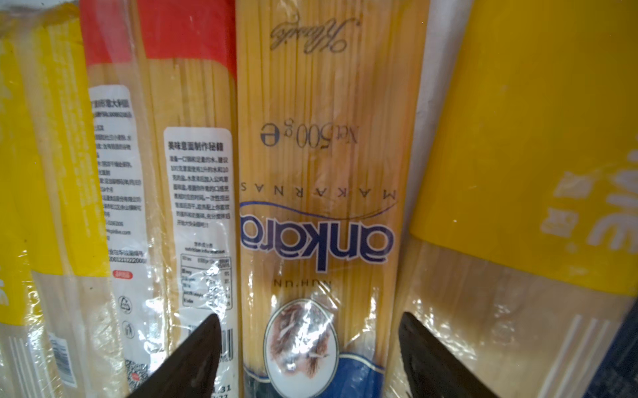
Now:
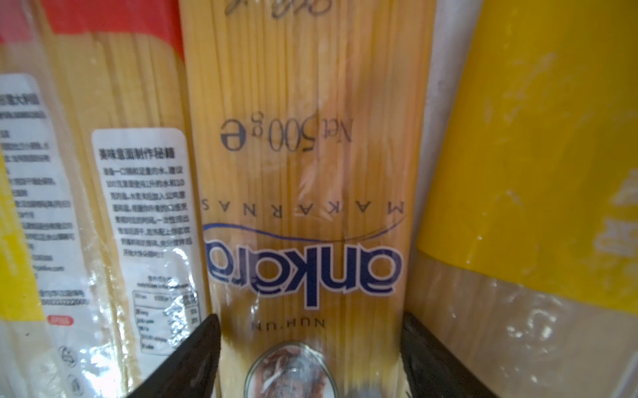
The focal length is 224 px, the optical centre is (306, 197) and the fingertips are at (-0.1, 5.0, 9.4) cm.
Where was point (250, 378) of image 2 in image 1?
[270, 326]
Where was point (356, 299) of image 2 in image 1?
[356, 266]
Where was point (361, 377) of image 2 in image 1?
[358, 332]
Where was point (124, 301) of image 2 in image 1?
[173, 262]
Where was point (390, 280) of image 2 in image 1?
[384, 251]
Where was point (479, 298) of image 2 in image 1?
[455, 270]
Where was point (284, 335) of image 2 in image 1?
[298, 293]
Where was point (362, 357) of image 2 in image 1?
[360, 314]
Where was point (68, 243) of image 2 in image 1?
[136, 213]
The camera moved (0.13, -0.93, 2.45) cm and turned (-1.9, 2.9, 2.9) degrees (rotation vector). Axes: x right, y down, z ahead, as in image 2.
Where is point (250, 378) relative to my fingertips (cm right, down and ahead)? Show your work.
Same point in image 1: (270, 326)
Lens distortion: small
Without the rotation = (270, 326) rotated by (1.9, -2.9, -2.9) degrees = (265, 319)
Parallax in y = 319 - 378 = -59 px
Pixels from centre = 319 - 197 = 122 px
Depth = (focal length * move down - pixels from centre * move ahead) / parallax = (224 * (-0.93) - 122 * 2.45) / (-59) = (-208.32 - 298.9) / (-59) = -507.22 / (-59) = 8.6 cm
Right of the camera ≈ -2.1 cm
Down from the camera ≈ 6.5 cm
From the fingertips = (right, down, depth) - fingertips = (-2.1, 6.5, 8.6) - (-0.1, 5.0, 9.4) = (-2.0, 1.5, -0.8) cm
Between the fingers? maybe
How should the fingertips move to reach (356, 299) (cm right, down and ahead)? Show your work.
Same point in image 1: (356, 266)
Lens distortion: small
Without the rotation = (356, 266) rotated by (1.9, -2.9, -2.9) degrees = (347, 255)
Parallax in y = 255 - 299 = -44 px
Pixels from centre = 255 - 197 = 58 px
Depth = (focal length * move down - pixels from centre * move ahead) / parallax = (224 * (-0.93) - 58 * 2.45) / (-44) = (-208.32 - 142.1) / (-44) = -350.42 / (-44) = 8.0 cm
Right of the camera ≈ 1.8 cm
Down from the camera ≈ 3.4 cm
From the fingertips = (right, down, depth) - fingertips = (1.8, 3.4, 8.0) - (-0.1, 5.0, 9.4) = (1.9, -1.6, -1.4) cm
Between the fingers? no
